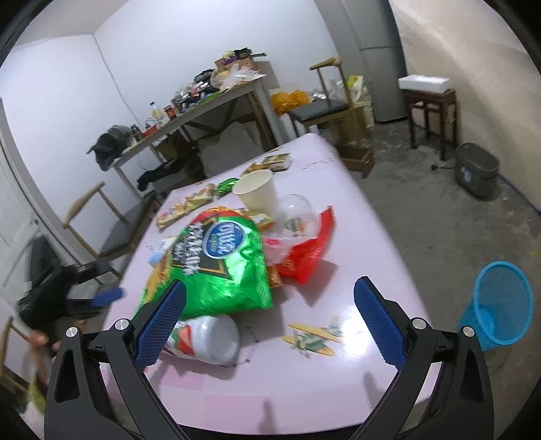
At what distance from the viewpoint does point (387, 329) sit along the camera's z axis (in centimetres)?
6.8

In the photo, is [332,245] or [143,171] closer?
[332,245]

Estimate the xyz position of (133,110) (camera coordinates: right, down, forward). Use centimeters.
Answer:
(-170.4, -142.9, 193.5)

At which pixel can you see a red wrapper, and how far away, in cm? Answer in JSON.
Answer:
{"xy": [304, 254], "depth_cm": 25.5}

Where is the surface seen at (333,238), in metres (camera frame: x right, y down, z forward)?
(0.098, 0.022, 0.297)

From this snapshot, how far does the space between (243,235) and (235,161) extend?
4.665 feet

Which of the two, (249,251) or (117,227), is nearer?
(249,251)

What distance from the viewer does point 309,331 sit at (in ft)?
0.68

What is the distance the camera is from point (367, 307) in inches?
3.53

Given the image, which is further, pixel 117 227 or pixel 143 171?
pixel 143 171

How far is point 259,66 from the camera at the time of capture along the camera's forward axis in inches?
69.66

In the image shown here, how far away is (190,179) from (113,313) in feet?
3.92

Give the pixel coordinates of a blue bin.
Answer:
(500, 305)

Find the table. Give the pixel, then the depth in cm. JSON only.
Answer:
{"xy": [338, 382], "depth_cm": 15.0}

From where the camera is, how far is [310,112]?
115.4 centimetres

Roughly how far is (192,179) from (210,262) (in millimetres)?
1334

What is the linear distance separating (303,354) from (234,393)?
0.09 metres

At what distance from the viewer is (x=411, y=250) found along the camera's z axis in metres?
0.70

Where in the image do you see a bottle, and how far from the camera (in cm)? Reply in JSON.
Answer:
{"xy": [206, 342], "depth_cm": 17.9}

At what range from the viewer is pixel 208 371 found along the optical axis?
0.21m

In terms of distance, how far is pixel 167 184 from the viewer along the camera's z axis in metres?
1.37
